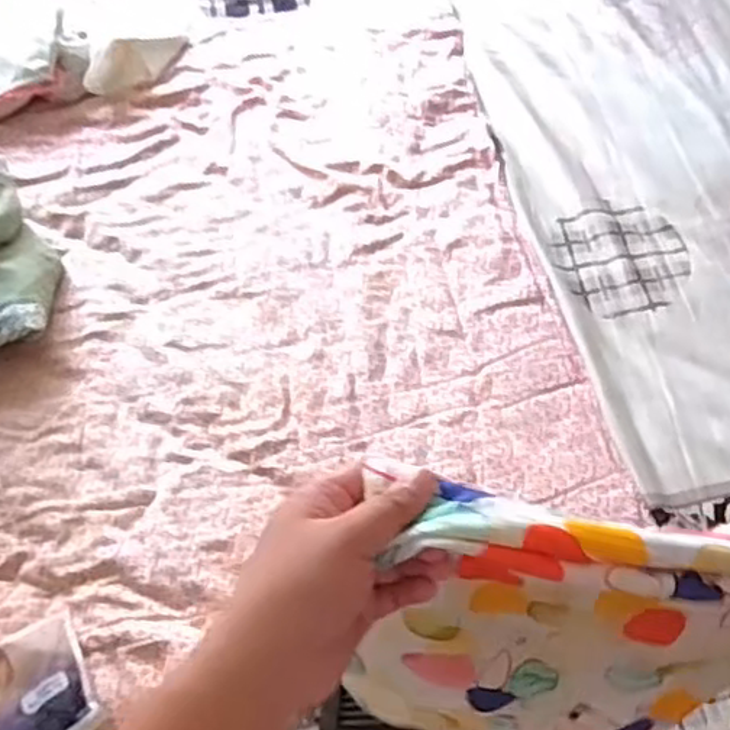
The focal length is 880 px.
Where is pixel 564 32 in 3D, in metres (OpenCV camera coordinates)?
(0.304, -0.496, 1.319)

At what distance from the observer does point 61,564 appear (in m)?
0.95

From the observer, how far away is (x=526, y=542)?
375mm

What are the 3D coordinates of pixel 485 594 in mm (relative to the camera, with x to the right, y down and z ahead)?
(69, 129, 482)

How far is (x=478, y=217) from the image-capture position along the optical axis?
1132mm

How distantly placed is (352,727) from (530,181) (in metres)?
0.72

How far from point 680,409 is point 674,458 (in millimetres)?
63

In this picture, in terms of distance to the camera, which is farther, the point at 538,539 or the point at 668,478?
the point at 668,478

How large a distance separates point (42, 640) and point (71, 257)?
51.2 cm

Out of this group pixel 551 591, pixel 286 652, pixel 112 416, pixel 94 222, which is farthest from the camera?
pixel 94 222

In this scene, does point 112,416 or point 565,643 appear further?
point 112,416

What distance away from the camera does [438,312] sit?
3.464ft

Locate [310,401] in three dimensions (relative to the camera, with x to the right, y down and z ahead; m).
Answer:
(-0.055, 0.044, 1.013)

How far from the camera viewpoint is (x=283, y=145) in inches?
49.78

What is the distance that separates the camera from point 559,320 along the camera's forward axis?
102.4cm

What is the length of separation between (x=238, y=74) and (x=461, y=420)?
26.78 inches

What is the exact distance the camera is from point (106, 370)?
1089 mm

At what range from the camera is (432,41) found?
1.35 metres

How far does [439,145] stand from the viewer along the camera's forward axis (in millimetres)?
1219

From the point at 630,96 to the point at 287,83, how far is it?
494 millimetres

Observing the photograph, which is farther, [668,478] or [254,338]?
[254,338]

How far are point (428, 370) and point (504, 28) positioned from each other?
62.1 cm

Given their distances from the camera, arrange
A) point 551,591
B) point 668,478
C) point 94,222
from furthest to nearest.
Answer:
point 94,222
point 668,478
point 551,591
